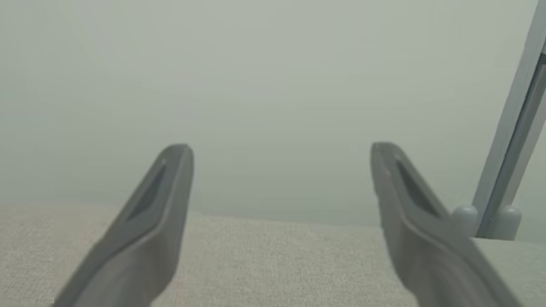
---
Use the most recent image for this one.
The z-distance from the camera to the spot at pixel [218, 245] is 37.0 cm.
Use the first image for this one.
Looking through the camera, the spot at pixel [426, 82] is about 62.0 cm away.
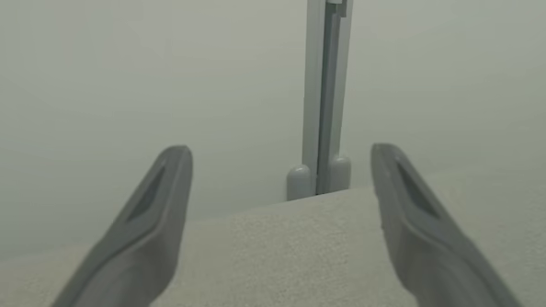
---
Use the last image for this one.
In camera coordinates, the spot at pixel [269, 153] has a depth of 68.5 cm.
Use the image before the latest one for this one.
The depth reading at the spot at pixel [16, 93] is 61.0 cm.
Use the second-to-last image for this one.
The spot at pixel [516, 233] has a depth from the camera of 72.7 cm.
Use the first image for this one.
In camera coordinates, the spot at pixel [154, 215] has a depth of 8.4 cm.
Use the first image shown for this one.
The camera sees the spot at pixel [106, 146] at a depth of 64.8 cm.
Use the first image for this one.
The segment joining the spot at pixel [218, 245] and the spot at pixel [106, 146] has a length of 34.9 cm.
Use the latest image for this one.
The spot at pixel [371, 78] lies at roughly 69.9 cm from the camera.
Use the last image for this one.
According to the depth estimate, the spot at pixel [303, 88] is 66.3 cm from the camera.
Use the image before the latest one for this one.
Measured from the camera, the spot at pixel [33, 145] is 64.3 cm away.
